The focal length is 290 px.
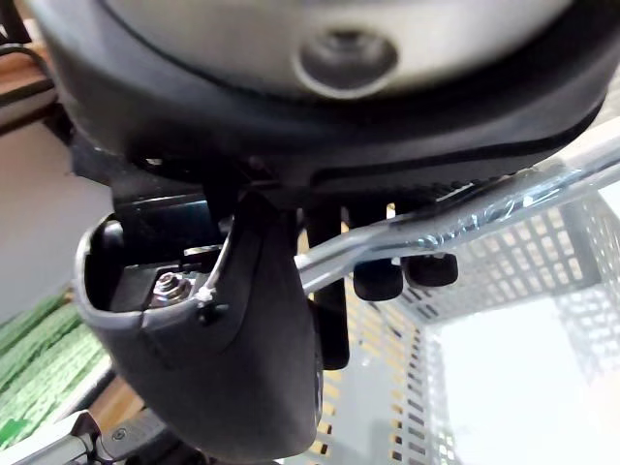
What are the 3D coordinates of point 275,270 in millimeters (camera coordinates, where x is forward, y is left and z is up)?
(68, 10, -8)

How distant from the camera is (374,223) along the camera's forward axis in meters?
0.107

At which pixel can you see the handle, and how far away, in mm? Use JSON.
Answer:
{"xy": [465, 214], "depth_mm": 101}

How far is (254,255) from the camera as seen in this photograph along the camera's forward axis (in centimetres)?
6.2

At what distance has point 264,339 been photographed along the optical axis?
0.205 feet

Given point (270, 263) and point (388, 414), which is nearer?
point (270, 263)

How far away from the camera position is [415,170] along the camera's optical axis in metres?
0.062

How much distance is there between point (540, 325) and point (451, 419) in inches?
5.71

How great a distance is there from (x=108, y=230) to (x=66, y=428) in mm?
169

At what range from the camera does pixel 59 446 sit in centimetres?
15.5

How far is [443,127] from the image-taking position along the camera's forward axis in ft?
0.175

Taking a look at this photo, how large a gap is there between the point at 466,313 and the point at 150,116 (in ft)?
1.392

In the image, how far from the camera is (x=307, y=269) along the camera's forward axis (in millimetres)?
105

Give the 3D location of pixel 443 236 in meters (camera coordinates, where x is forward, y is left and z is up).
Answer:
(0.103, -0.044, 0.000)

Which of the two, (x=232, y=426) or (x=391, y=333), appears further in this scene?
(x=391, y=333)

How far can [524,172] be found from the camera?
0.099m

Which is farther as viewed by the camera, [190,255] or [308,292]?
[308,292]
